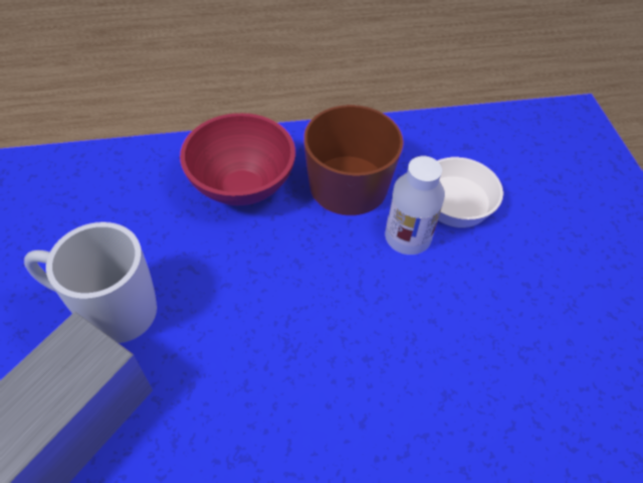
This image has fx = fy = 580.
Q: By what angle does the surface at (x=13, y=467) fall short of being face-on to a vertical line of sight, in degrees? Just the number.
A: 1
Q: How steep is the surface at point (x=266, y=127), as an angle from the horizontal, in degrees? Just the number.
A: 76
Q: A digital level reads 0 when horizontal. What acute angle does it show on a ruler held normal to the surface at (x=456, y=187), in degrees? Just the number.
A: 90
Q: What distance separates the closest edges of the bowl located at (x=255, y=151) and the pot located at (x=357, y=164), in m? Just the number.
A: 0.010
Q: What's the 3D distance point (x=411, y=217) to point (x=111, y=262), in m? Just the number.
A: 0.280
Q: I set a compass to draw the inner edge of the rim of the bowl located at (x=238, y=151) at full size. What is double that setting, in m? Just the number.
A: 0.108
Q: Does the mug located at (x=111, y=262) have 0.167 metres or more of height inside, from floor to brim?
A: No.
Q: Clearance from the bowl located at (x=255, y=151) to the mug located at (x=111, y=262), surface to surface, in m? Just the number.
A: 0.092
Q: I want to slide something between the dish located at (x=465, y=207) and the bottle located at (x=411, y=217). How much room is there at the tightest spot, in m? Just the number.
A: 0.007
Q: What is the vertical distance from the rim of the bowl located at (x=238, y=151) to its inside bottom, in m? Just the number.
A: 0.051
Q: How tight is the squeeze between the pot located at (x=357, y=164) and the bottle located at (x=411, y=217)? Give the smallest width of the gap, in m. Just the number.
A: 0.017
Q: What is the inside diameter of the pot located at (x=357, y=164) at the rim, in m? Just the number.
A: 0.095
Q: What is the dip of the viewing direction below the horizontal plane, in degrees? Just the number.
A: 54
